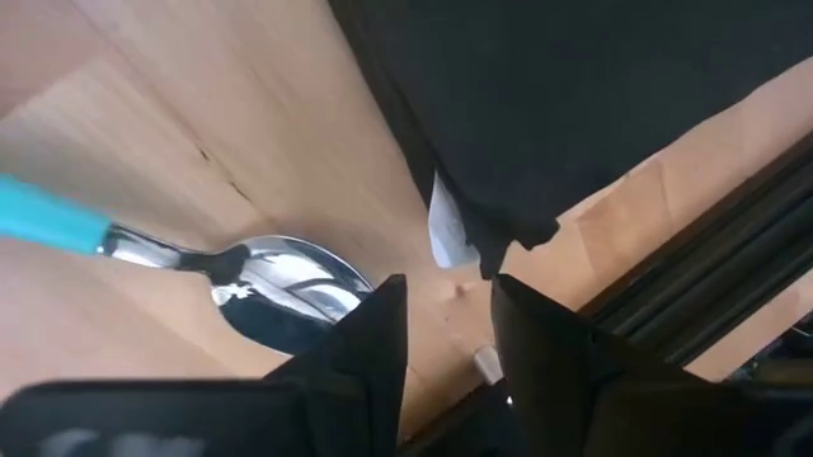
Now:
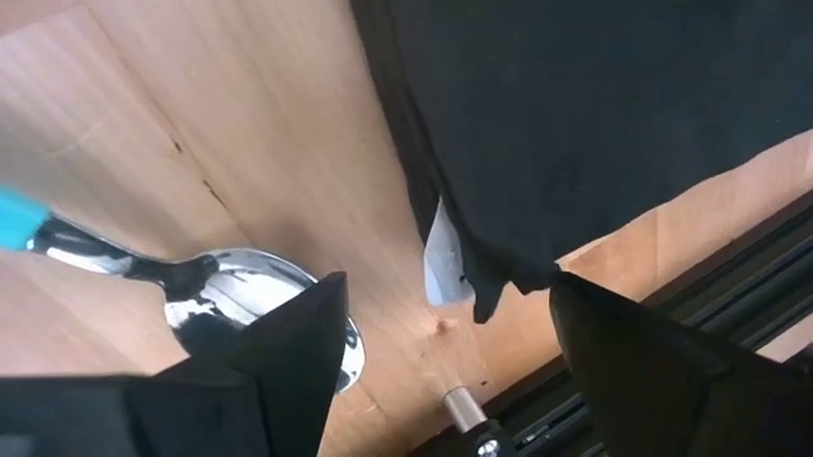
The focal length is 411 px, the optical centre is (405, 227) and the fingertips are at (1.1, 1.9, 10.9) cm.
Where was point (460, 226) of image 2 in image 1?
[458, 196]
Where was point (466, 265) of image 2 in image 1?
[469, 230]
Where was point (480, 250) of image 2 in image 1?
[481, 215]
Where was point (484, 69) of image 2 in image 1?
[462, 47]
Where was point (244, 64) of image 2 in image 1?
[247, 73]
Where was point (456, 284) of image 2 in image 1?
[462, 249]
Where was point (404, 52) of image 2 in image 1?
[384, 42]
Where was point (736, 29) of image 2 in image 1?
out of view
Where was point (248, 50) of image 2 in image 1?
[248, 59]
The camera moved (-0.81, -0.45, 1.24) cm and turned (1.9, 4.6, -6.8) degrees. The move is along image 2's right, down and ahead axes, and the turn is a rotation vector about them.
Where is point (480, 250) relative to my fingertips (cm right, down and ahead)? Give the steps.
Match in image 1: (481, 215)
Lens distortion: small
With the camera's turn undone = (481, 215) rotated by (-1.9, -4.6, 6.8) degrees = (447, 236)
Disparity in x = 447 - 480 = -33 px
Pixels from centre = 447 - 405 = 42 px
Depth = (focal length * move right - pixels from centre * move ahead) / disparity = (411 * (-0.81) - 42 * 1.24) / (-33) = (-332.91 - 52.08) / (-33) = -384.99 / (-33) = 11.7 cm
Right of the camera = (x - centre x) * depth / focal length = (480 - 405) * 11.7 / 411 = 2.1 cm
Down from the camera = (y - centre y) * depth / focal length = (250 - 227) * 11.7 / 411 = 0.7 cm
Offset = (right, down, depth) - fingertips = (2.1, 0.7, 11.7) - (1.1, 1.9, 10.9) = (1.0, -1.2, 0.8) cm
Would the fingertips close on that exact spot? maybe
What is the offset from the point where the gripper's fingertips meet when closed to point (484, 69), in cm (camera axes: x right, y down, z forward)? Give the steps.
Match in image 1: (462, 47)
Lens distortion: small
With the camera's turn undone = (462, 47) rotated by (-1.9, -4.6, 6.8) degrees = (448, 71)
Disparity in x = 448 - 484 = -36 px
Pixels from centre = 448 - 405 = 43 px
Depth = (focal length * move right - pixels from centre * move ahead) / disparity = (411 * (-0.81) - 43 * 1.24) / (-36) = (-332.91 - 53.32) / (-36) = -386.23 / (-36) = 10.7 cm
Right of the camera = (x - centre x) * depth / focal length = (484 - 405) * 10.7 / 411 = 2.1 cm
Down from the camera = (y - centre y) * depth / focal length = (69 - 227) * 10.7 / 411 = -4.1 cm
Offset = (right, down, depth) - fingertips = (2.1, -4.1, 10.7) - (1.1, 1.9, 10.9) = (1.0, -6.0, -0.2) cm
Would the fingertips close on that exact spot? no
